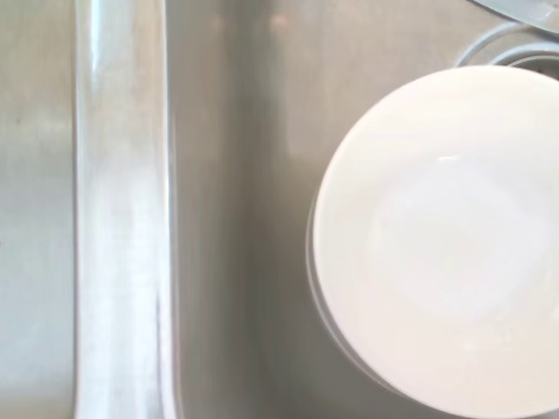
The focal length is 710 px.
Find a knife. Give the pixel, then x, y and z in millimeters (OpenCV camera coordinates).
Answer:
(539, 10), at (151, -116, 414)

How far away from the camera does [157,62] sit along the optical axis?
22.4 cm

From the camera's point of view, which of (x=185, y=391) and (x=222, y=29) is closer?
(x=185, y=391)

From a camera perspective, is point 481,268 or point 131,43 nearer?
point 131,43

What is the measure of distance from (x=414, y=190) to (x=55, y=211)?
0.207m

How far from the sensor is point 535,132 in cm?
32.5

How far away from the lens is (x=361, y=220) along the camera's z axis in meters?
0.329

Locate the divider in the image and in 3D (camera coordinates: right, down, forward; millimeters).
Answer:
(118, 236), at (-49, 8, 217)

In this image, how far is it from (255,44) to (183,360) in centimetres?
24.1

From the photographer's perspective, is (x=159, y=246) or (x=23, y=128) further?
(x=23, y=128)

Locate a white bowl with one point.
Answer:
(486, 241)

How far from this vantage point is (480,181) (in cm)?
34.0

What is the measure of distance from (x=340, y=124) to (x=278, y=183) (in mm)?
50

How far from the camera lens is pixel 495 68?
0.315m

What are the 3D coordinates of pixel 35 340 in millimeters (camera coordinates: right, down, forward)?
(-138, 74, 409)

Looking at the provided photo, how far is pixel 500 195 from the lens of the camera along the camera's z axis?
0.340m

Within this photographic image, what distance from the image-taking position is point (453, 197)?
34.2 centimetres

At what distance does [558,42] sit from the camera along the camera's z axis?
41.3 centimetres

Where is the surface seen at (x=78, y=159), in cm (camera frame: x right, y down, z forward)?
(-6.1, -1.5, 22.0)

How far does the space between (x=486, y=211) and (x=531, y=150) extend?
0.036m
